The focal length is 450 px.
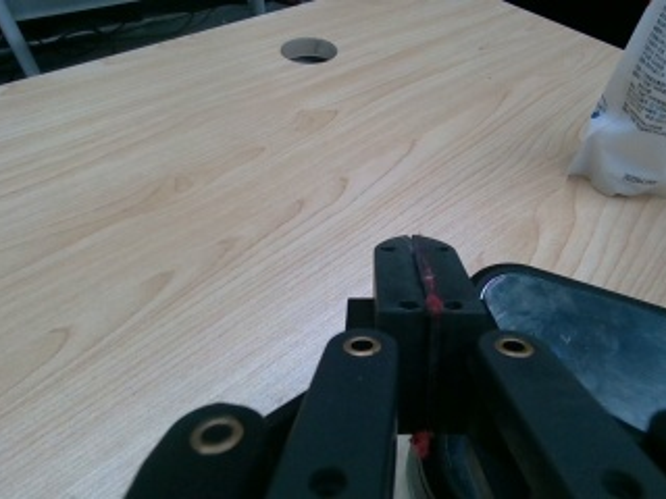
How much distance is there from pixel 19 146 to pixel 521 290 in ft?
1.038

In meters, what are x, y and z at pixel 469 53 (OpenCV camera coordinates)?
(0.124, -0.179, 0.400)

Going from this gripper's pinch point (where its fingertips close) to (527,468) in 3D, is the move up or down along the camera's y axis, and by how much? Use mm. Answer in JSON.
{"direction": "down", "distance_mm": 20}

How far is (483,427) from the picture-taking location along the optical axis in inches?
2.76

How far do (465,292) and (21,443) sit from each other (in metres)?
0.183

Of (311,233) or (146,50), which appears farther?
(146,50)

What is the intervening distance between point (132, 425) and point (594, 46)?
0.490 m

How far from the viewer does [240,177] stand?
28.0cm

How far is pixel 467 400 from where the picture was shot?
7.8 cm

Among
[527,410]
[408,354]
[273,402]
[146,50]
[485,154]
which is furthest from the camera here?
[146,50]

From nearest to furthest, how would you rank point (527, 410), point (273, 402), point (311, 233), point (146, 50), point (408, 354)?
point (527, 410) < point (408, 354) < point (273, 402) < point (311, 233) < point (146, 50)

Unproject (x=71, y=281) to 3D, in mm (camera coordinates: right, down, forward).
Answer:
(-127, 16, 228)

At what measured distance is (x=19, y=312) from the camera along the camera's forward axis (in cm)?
21.6

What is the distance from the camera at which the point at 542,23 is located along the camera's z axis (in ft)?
1.473

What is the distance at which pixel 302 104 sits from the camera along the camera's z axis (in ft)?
1.099

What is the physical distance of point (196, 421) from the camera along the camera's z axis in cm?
5.9

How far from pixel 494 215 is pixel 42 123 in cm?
30.0

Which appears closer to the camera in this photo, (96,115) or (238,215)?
(238,215)

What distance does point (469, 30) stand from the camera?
0.433 metres

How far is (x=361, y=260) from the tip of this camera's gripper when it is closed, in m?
0.127

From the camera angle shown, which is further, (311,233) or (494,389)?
(311,233)

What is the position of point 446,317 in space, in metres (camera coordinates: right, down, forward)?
(0.020, 0.012, 0.079)

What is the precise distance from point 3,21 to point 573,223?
4.924ft

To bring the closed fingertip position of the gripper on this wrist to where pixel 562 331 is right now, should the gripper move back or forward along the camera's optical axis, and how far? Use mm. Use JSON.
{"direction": "back", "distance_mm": 17}

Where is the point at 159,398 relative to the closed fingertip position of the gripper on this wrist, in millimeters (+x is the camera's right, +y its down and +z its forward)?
(-90, 55, 78)

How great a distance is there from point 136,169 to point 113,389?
0.144 meters

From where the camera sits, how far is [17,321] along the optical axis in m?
0.213
